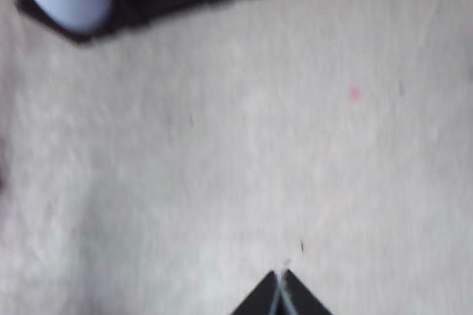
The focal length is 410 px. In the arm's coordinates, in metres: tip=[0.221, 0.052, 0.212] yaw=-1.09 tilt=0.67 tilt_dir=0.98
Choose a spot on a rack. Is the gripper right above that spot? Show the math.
Rack: at (157, 6)
Spot straight below the gripper: (372, 284)
Offset right in the picture ≈ -0.197 m
Offset up in the picture ≈ 0.270 m
Picture right, in the arm's axes = (cos(yaw), sin(yaw)) = (cos(-1.09), sin(-1.09)) = (0.462, -0.887)
Picture up, in the arm's axes = (-sin(yaw), cos(yaw)) = (0.887, 0.462)
Move = offset right × picture right + offset up × picture up = -0.197 × (0.462, -0.887) + 0.270 × (0.887, 0.462) = (0.148, 0.299) m
Goal = tip + move = (0.221, 0.052) + (0.148, 0.299) = (0.369, 0.351) m
Length of the move = √(0.148² + 0.299²) = 0.334 m
Lined up (within 0.02 m)? 0.334 ≥ 0.02, so no
